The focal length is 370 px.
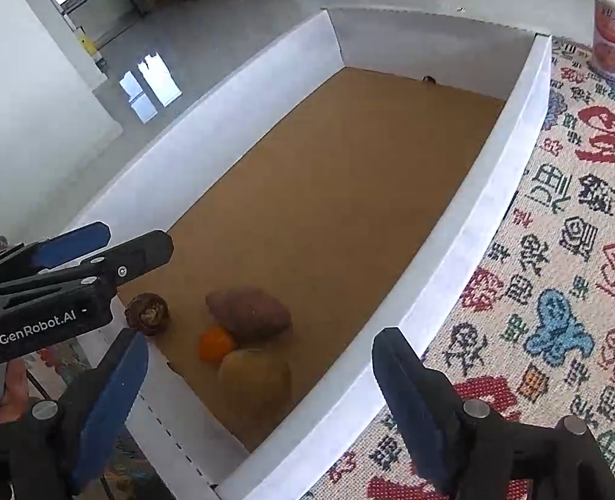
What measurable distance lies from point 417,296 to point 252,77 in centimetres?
33.7

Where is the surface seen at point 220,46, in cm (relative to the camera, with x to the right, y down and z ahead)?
(-54.9, -136.6, 219.3)

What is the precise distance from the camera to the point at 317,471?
21.0cm

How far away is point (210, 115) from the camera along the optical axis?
0.383 metres

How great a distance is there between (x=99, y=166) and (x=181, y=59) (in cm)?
110.8

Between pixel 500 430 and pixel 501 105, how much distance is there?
405 mm

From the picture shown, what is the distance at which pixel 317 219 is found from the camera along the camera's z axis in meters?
0.355

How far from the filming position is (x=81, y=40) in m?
2.563

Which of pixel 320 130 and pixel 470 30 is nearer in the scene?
pixel 470 30

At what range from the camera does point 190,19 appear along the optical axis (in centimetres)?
293.9

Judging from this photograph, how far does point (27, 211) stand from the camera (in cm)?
159.1

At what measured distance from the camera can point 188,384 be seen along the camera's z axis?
0.291 metres

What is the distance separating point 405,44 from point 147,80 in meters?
2.444

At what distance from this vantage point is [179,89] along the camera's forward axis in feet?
6.521

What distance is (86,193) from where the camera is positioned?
1.625 meters

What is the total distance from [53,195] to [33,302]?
2.052 m

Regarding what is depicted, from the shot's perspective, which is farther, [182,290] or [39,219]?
[39,219]

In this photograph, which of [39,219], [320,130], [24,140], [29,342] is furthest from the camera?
[39,219]

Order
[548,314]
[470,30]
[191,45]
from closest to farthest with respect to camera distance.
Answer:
[548,314], [470,30], [191,45]

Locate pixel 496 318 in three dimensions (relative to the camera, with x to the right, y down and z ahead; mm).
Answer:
(144, 52, 254)

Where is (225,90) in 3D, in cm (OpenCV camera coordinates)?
(-8.9, -17.9, 38.2)

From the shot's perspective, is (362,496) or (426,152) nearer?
(362,496)

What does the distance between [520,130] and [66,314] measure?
334mm
